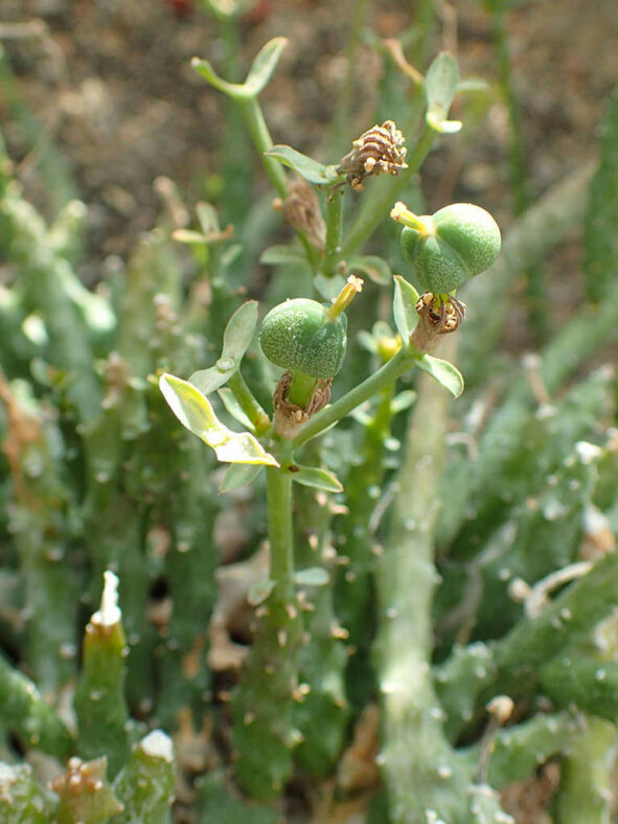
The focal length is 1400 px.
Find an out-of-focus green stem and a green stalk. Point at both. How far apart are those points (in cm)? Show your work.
Out-of-focus green stem: at (386, 196), depth ≈ 12.6 cm
Green stalk: at (412, 633), depth ≈ 14.0 cm
Offset in the image plane ≈ 4.2 cm
Depth offset = 14.0 - 12.6 = 1.4 cm
Distance = sqrt(offset in the image plane^2 + depth offset^2) = sqrt(4.2^2 + 1.4^2) = 4.4 cm
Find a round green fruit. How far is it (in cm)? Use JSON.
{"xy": [451, 247], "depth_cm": 9.8}
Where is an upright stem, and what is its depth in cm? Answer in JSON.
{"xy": [270, 162], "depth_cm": 12.5}
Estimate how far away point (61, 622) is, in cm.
14.9
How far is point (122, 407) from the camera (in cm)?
14.2
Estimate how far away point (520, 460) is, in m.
0.158
